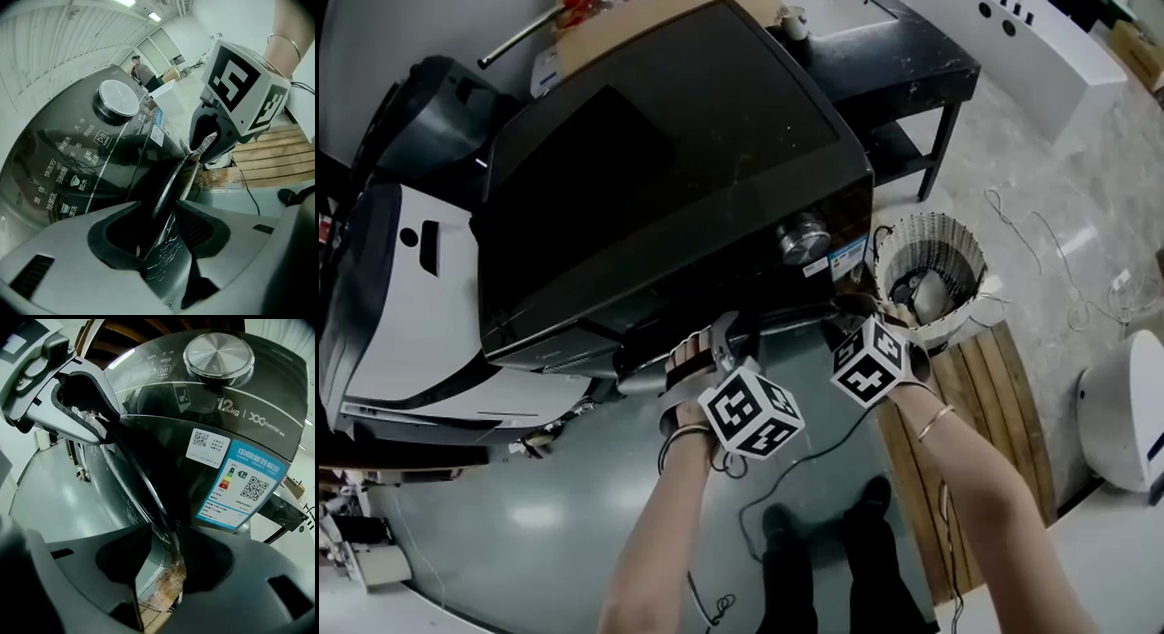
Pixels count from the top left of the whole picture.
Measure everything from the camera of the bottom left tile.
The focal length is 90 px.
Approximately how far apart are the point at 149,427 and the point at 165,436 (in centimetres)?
3.1

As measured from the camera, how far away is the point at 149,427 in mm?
123

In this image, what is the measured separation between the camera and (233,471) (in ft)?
0.260

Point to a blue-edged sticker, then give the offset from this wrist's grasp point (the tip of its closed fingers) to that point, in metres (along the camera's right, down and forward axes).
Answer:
(237,482), offset (0.085, -0.048, -0.026)

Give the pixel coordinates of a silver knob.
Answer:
(218, 356)

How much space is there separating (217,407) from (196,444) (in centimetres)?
4.5

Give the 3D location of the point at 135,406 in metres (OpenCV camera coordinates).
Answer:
(-0.037, -0.111, 0.125)

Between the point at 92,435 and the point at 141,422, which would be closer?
the point at 92,435

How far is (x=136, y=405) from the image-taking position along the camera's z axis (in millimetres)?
123

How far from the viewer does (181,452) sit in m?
0.107

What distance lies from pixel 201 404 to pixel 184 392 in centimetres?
2.5

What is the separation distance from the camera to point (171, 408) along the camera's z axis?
0.095 m

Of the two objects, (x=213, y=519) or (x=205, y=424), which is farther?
(x=213, y=519)

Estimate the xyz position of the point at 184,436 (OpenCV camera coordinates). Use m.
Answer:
(0.031, -0.046, 0.098)

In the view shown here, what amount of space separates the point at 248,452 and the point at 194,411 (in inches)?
2.70

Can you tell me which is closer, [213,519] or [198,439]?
[198,439]

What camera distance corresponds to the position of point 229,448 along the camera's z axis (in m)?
0.075

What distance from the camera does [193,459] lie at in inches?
3.99

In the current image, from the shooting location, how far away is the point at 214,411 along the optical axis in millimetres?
71
